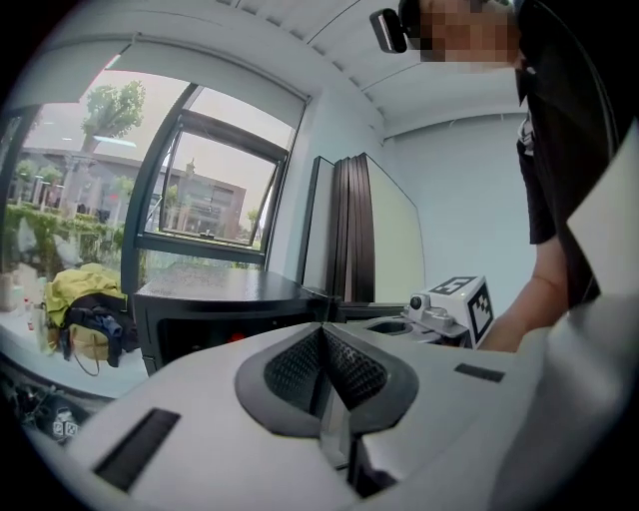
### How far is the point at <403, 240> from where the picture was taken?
0.913 m

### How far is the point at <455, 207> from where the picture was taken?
1.020 m

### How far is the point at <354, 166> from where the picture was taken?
0.810 m

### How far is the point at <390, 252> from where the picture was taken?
0.763 m

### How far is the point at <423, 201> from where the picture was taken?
1.236 m

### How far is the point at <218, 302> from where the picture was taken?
0.209 m

